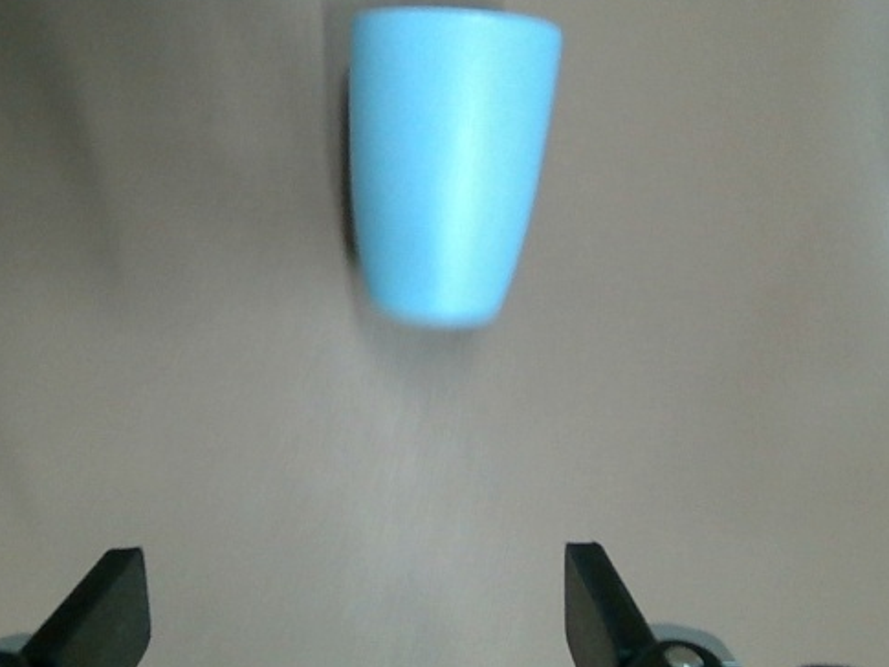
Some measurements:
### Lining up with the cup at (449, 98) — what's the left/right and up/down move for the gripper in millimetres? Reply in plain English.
Aligning the claw with the cup in the tool frame takes 27 mm right and 117 mm up.

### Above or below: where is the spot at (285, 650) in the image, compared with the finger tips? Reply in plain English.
The spot at (285, 650) appears below the finger tips in the image.

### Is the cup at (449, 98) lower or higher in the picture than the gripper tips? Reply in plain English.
In the picture, the cup at (449, 98) appears higher than the gripper tips.

